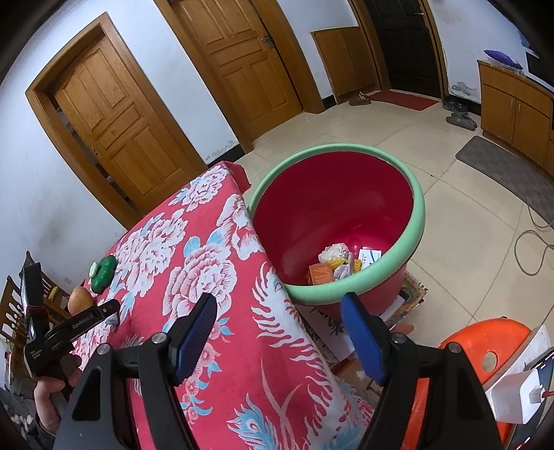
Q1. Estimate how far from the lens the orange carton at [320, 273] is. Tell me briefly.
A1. 40.2 centimeters.

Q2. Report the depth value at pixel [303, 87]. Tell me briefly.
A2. Depth: 178.9 centimeters.

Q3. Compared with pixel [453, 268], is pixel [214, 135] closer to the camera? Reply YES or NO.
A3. NO

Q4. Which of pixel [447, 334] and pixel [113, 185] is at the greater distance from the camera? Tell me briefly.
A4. Looks like pixel [113, 185].

